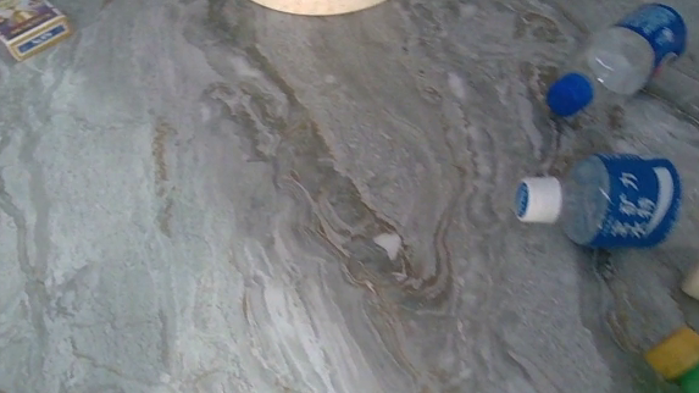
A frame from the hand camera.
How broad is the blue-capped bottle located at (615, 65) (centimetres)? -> About 5.9 cm.
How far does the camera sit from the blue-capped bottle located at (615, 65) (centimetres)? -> Somewhere near 37.7 cm.
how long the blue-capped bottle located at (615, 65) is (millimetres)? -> It measures roughly 122 mm.
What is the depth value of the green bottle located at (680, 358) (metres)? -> Maybe 0.264 m.
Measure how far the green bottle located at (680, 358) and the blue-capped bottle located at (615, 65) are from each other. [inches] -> About 9.5 in.
